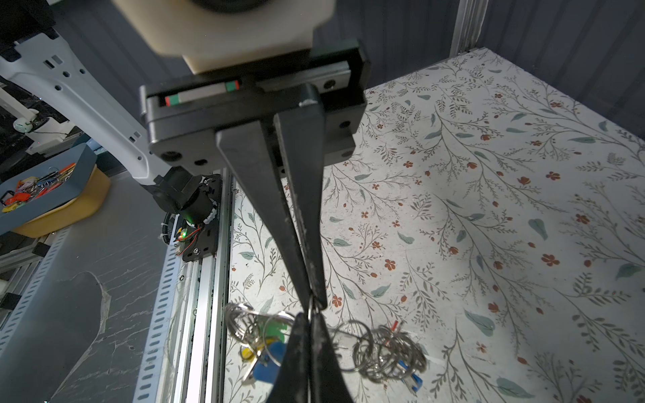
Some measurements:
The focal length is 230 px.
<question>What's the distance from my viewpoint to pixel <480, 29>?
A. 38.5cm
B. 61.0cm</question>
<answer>B</answer>
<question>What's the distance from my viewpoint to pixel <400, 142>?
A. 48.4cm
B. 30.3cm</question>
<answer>A</answer>
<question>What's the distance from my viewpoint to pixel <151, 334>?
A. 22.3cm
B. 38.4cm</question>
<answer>B</answer>
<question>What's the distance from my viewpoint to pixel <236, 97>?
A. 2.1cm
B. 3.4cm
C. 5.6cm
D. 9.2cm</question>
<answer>D</answer>
